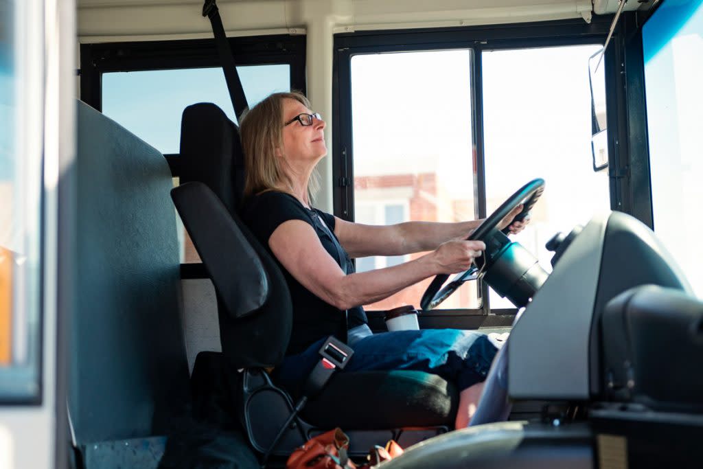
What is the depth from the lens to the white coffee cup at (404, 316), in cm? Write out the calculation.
Opposite edges: (385, 318), (418, 318)
Physical span across the line of sight ≈ 10.7 cm
Span in the image = 418 − 385 = 33 px
Focal length ≈ 770 px
Depth = focal length × physical span / span in the image = 770 × 10.7 / 33 = 249.7 cm
